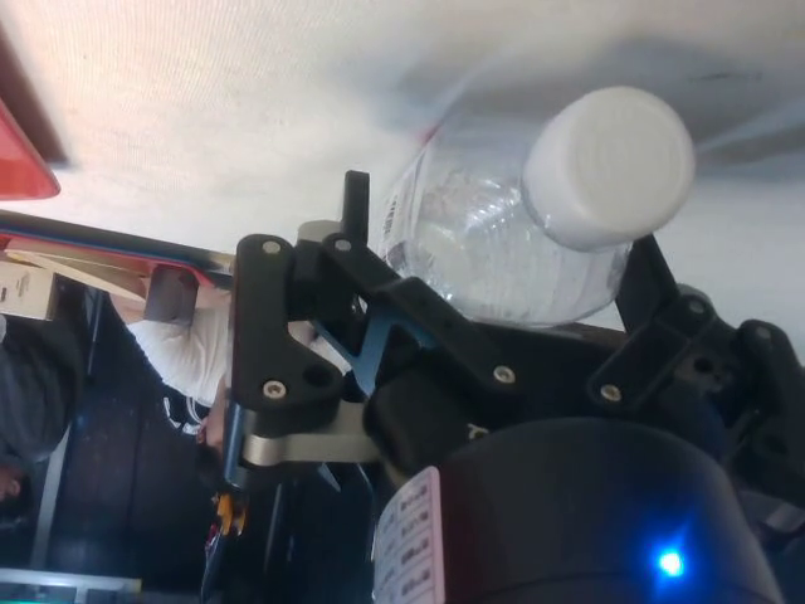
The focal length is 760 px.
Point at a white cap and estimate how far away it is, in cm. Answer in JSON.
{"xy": [608, 166], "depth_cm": 16.9}
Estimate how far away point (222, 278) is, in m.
1.503
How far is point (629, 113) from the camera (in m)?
0.162
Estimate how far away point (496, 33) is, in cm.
17.7
